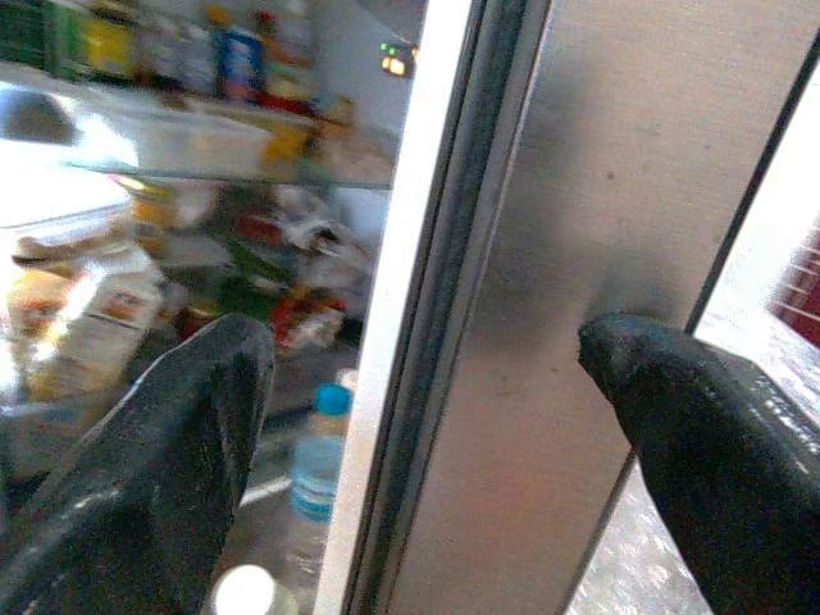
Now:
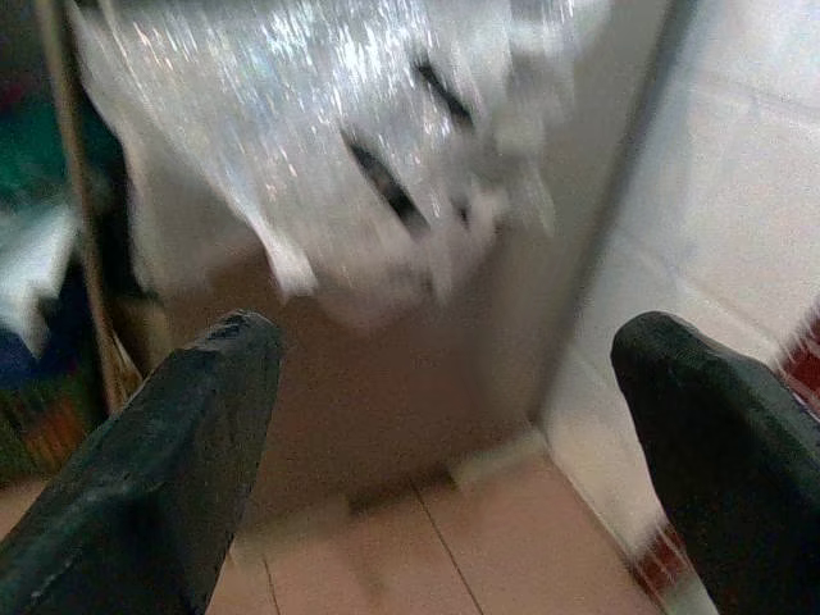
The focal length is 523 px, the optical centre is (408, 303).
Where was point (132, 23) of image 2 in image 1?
out of view
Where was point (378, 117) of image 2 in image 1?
hidden
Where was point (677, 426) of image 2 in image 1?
on the gripper
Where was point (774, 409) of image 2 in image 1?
on the gripper
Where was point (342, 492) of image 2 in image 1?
out of view
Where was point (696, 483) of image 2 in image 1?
on the gripper
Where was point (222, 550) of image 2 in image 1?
on the gripper
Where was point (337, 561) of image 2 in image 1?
out of view
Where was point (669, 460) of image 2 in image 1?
on the gripper
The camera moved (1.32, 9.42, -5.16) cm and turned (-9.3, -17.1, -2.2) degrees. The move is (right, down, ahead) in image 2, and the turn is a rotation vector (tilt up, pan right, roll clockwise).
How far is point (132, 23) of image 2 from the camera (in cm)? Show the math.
Same point in image 1: out of view, so can't triangulate
Estimated depth ≈ 35.7 cm
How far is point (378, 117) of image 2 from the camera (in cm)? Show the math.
Same point in image 1: hidden, so can't triangulate
Estimated depth ≈ 36.2 cm
